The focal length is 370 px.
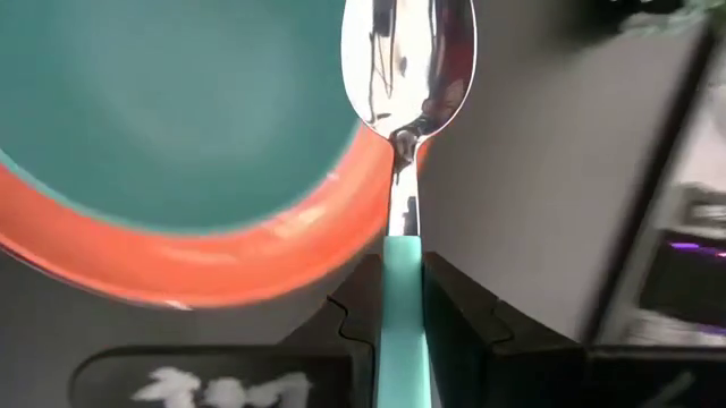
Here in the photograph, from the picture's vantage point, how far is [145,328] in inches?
8.75

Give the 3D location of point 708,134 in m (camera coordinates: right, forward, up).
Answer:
(0.446, 0.465, 0.093)

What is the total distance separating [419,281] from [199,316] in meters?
0.20

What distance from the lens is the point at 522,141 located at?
34.6 cm

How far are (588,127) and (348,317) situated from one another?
1.377 feet

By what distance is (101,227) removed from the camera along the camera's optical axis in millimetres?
195

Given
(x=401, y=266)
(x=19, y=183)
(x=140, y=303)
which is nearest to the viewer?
(x=401, y=266)

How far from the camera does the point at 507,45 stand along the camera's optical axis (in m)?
0.32

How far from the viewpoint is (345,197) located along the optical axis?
10.00 inches

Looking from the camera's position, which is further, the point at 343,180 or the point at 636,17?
the point at 636,17

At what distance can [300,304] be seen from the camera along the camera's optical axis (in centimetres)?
26.7

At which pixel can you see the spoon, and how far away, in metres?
(407, 68), 0.112 metres

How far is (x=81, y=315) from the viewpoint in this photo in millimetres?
206

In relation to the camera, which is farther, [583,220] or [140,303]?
[583,220]

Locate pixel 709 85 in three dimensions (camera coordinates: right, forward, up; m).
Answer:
(0.440, 0.458, 0.154)

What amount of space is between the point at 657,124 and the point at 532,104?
0.766ft

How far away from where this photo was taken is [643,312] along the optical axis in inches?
17.27

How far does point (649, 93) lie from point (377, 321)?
52.4cm
